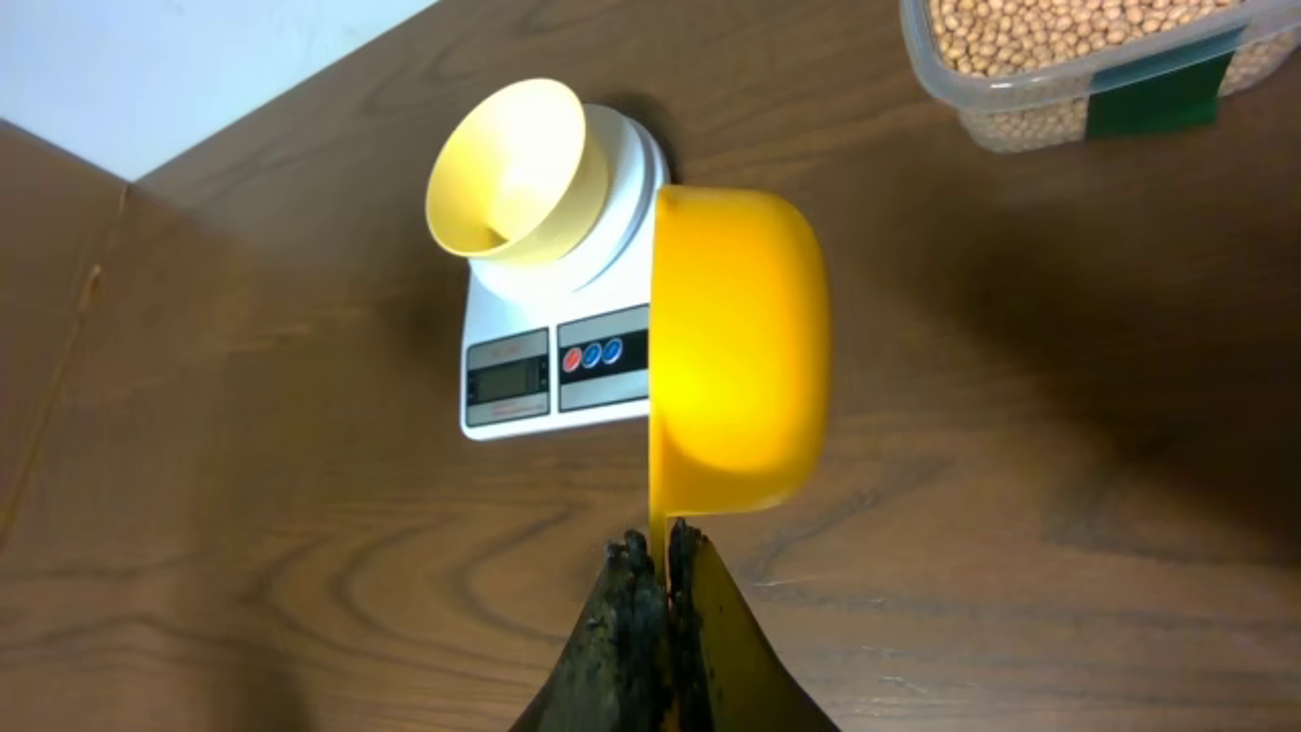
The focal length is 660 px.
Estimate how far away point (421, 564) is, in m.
0.427
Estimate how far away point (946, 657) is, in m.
0.270
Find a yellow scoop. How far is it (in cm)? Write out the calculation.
Pixel: (738, 275)
Opposite edges: (738, 190), (738, 511)
Apparent size = 511 - 190 = 321 px
Actual size ~ 5.2 cm
Distance from the camera = focal length * actual size / apparent size = 660 * 5.2 / 321 = 10.7 cm
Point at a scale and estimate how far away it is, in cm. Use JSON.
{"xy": [558, 314], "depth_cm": 41.1}
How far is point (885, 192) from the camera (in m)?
0.355
